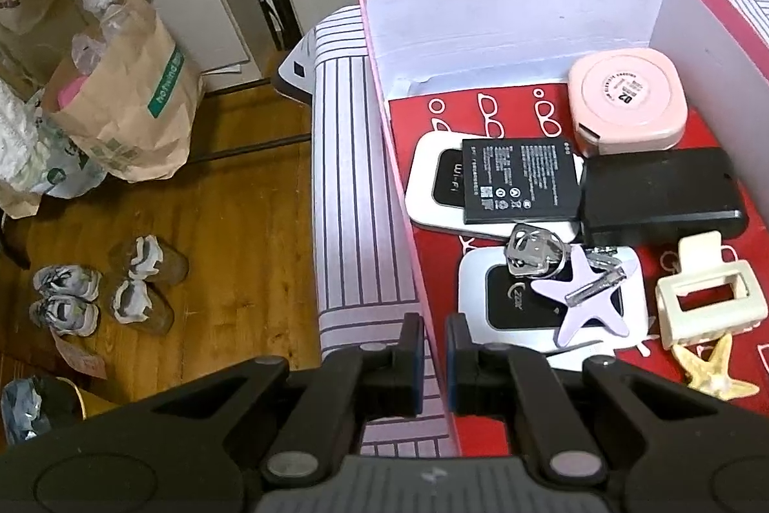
The way the pink square case located at [625, 98] must go, vertically in the frame, to land at the black pack is down.
The photo shows the yellow starfish, relative to the lilac star clip, on the right.
The yellow starfish is the target; the vertical direction the black pack needs to travel in the image is down.
If the black battery were picked up and set down at the yellow starfish, it would have traveled across the image to the right.
To be in the horizontal centre of the wrist-camera image, the pink square case located at [625, 98] would need to be nudged to the left.
The black pack is placed, relative to the black battery, to the right in this shot.
The way the yellow starfish must go, vertically in the frame, to land at the lilac star clip is up.
